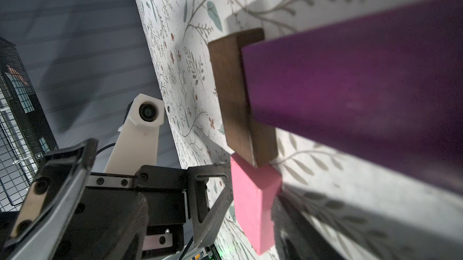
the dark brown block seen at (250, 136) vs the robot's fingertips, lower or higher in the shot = Higher.
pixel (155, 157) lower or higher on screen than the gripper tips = Higher.
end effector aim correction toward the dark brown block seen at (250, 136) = 17 millimetres right and 38 millimetres up.
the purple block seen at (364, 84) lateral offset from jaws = 29 millimetres right.
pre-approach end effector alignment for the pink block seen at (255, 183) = 22 millimetres right and 13 millimetres up.
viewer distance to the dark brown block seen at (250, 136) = 83 millimetres.
